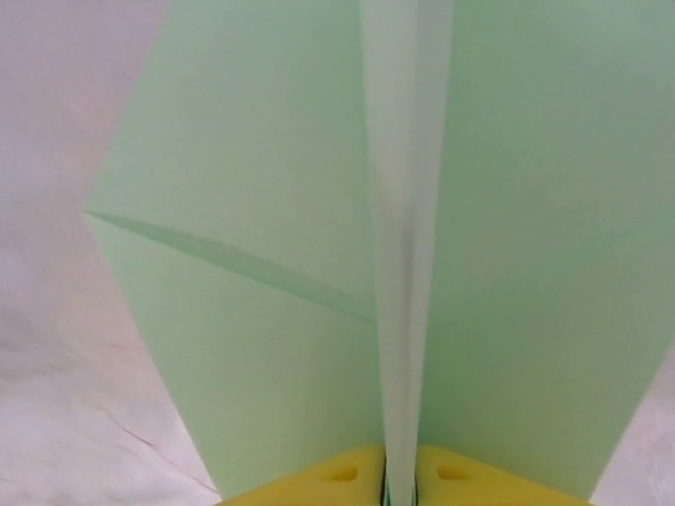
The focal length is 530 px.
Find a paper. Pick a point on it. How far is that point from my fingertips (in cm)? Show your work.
Where the fingertips would meet: at (397, 471), depth ≈ 9.3 cm
Paper: at (420, 189), depth ≈ 9.0 cm
Forward = object depth - fingertip depth = 9.0 - 9.3 = -0.3 cm
Right of the fingertips ≈ 0.4 cm
Down from the fingertips ≈ -4.9 cm
Straight-line distance = sqrt(forward^2 + right^2 + down^2) = sqrt((-0.3)^2 + 0.4^2 + (-4.9)^2) = 4.9 cm
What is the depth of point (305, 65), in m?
0.09
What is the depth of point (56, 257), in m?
0.13
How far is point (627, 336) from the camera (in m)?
0.09
